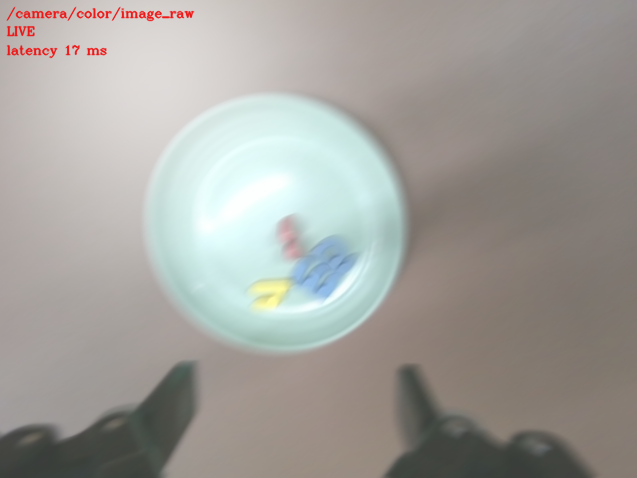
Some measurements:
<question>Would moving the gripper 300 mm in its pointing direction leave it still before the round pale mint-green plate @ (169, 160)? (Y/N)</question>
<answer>N</answer>
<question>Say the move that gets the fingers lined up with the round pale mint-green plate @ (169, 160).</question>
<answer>left by 105 mm, up by 113 mm</answer>
